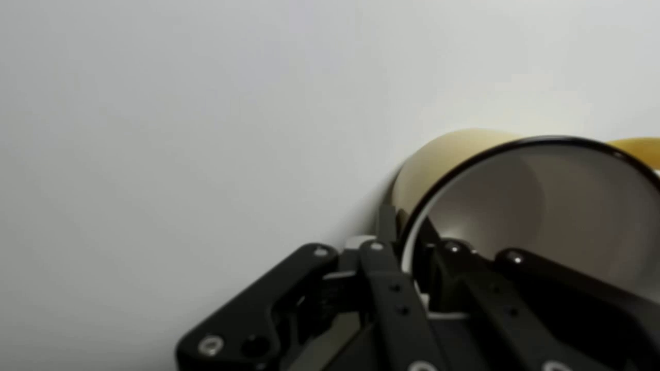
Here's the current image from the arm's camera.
The point at <644, 295> is less than 9.2 cm from camera, true? Write 1 for yes and 0 for no.
0
Distance of the point at <151, 89> from the lens, in centimeters? No need to be exact.
21 cm
Along the viewing direction, how far away is the point at <641, 126>, in centimeters? No need to be exact.
20 cm
How far into the scene is the point at <589, 65>, counting from the camera, in centimeters? No need to be exact.
19 cm
Report the point-to-point distance between the point at <641, 126> and the point at <450, 217>. [centimeters] No need to be exact.
11 cm
